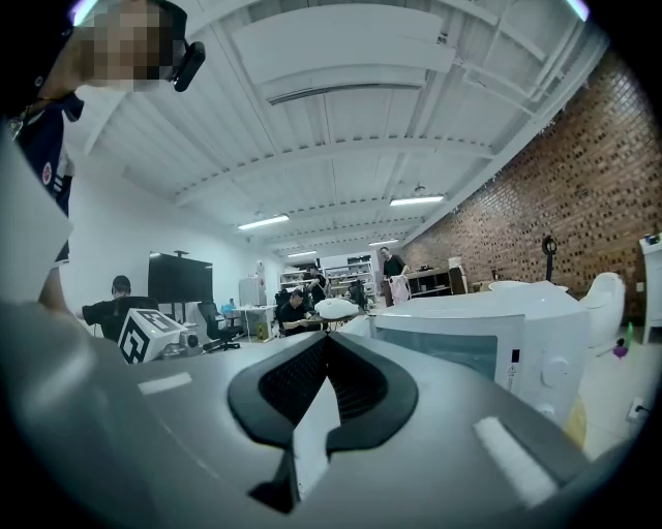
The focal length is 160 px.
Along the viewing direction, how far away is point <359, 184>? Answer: The distance between the lens and point <359, 184> is 291 centimetres.
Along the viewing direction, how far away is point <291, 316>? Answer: The distance between the lens and point <291, 316> is 225 centimetres.
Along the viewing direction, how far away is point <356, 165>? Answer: The distance between the lens and point <356, 165> is 241 centimetres.
